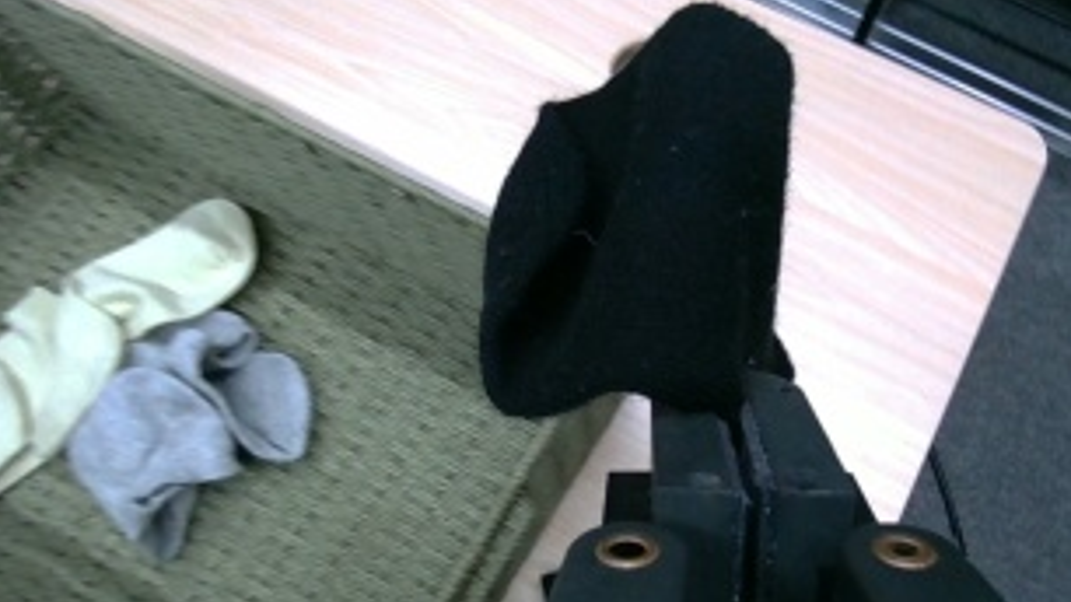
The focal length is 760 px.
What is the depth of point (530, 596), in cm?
38.9
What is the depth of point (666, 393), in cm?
10.1
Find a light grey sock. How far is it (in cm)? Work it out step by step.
Location: (152, 446)
Opposite edges: (109, 513), (198, 395)
Size in pixels = sqrt((198 - 109)^2 + (513 - 395)^2) = 148 px
Physical size ≈ 7.4 cm
Depth = focal length * physical size / size in pixels = 760 * 7.4 / 148 = 38.0 cm
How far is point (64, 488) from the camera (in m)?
0.391
